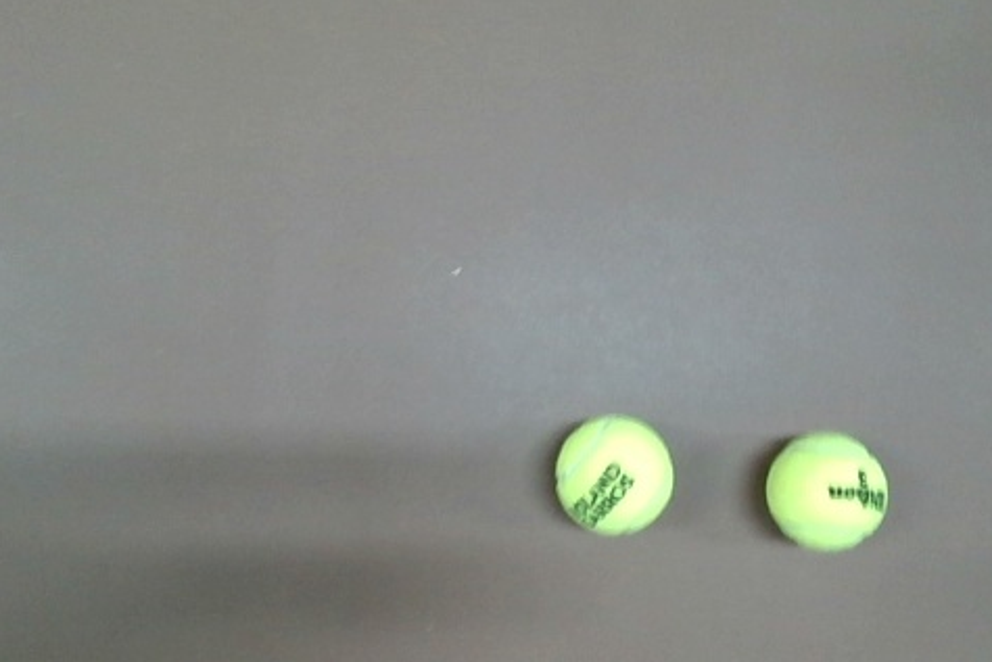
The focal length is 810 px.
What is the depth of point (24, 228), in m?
0.475
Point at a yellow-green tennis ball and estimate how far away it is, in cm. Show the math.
Location: (825, 481)
Edge pixels: (767, 491), (886, 491)
Span in pixels = 886 - 767 = 119 px
Physical span ~ 6.6 cm
Depth = focal length * physical span / span in pixels = 810 * 6.6 / 119 = 44.9 cm
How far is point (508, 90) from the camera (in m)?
0.497
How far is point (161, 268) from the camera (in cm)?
48.1
